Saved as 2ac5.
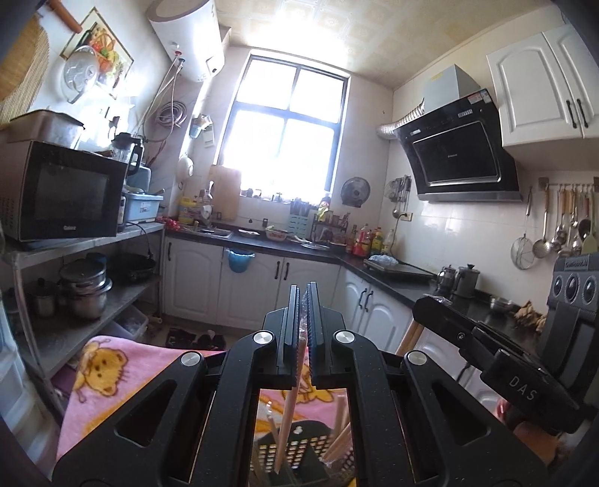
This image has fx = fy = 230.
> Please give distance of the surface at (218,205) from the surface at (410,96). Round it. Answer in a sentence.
Between the surface at (218,205) and the surface at (410,96), the distance is 2.2 m.
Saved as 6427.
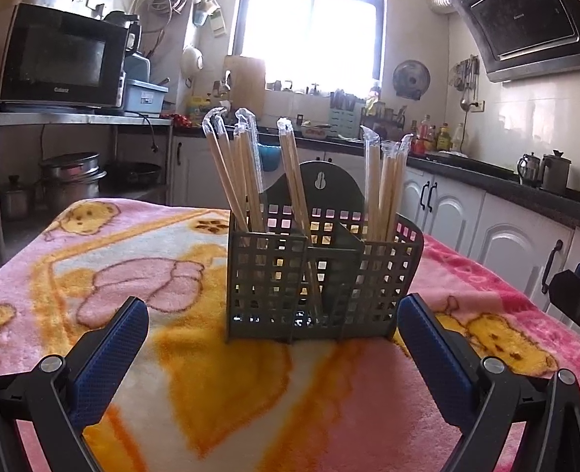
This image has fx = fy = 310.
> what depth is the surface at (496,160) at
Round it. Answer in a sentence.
In this image, the depth of the surface at (496,160) is roughly 1.4 m.
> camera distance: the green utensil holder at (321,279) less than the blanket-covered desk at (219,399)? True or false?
False
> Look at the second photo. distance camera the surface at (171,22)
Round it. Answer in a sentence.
From where the picture was taken, the surface at (171,22) is about 1.5 m away.
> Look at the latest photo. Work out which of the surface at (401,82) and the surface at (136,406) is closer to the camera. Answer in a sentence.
Comparing how far the surface at (401,82) and the surface at (136,406) are from the camera, the nearer is the surface at (136,406).
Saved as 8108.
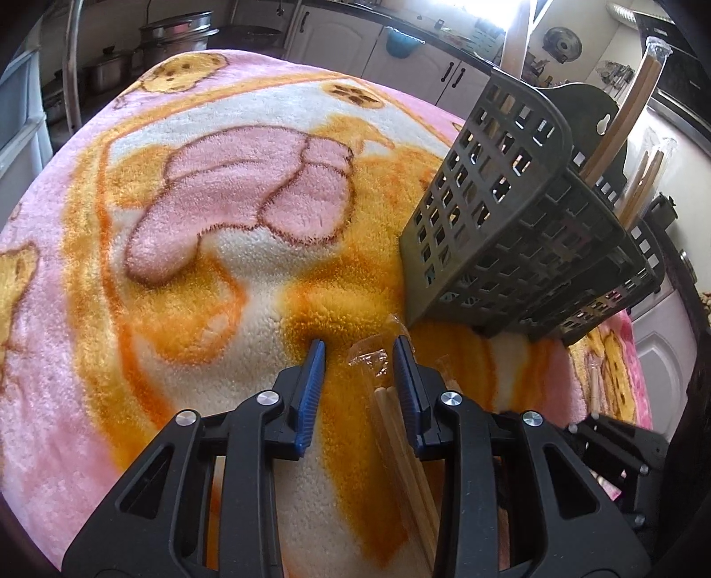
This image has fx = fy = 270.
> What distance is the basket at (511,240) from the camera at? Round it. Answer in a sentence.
The basket at (511,240) sits 0.1 m from the camera.
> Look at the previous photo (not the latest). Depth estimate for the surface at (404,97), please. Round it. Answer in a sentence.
The surface at (404,97) lies at roughly 2.0 m from the camera.
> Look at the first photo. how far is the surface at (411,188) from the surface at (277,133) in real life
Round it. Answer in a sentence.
Taking depth into account, the surface at (277,133) and the surface at (411,188) are 1.4 m apart.
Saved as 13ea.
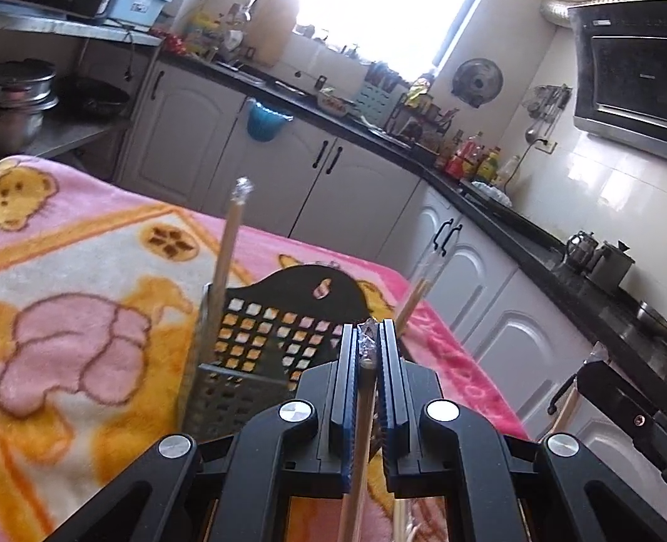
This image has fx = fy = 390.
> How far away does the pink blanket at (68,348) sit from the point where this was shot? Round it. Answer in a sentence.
The depth at the pink blanket at (68,348) is 0.3 m.
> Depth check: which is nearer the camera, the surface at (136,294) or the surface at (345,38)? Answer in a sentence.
In this photo, of the surface at (136,294) and the surface at (345,38), the one closer to the camera is the surface at (136,294).
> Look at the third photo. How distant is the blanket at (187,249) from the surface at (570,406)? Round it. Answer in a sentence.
The blanket at (187,249) lies at a distance from the surface at (570,406) of about 0.3 m.
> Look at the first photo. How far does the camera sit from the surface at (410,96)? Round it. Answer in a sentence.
The surface at (410,96) lies at roughly 1.8 m from the camera.
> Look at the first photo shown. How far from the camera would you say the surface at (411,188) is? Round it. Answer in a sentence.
Seen from the camera, the surface at (411,188) lies at a depth of 1.8 m.
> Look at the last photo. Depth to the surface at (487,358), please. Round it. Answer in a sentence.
The estimated depth of the surface at (487,358) from the camera is 0.9 m.
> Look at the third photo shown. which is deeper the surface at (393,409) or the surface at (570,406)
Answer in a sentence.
Of the surface at (393,409) and the surface at (570,406), the one sitting further away is the surface at (570,406).
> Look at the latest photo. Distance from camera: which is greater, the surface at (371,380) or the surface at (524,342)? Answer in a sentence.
Between the surface at (524,342) and the surface at (371,380), the one that lies farther from the camera is the surface at (524,342).
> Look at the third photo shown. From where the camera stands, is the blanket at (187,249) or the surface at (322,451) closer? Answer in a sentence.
Out of the blanket at (187,249) and the surface at (322,451), closest to the camera is the surface at (322,451).
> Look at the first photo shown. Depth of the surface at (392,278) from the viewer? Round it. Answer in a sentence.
The range from the camera to the surface at (392,278) is 1.2 m.
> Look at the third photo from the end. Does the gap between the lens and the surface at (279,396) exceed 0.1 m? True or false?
True
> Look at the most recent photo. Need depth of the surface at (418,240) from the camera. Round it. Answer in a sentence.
The surface at (418,240) sits 1.5 m from the camera.
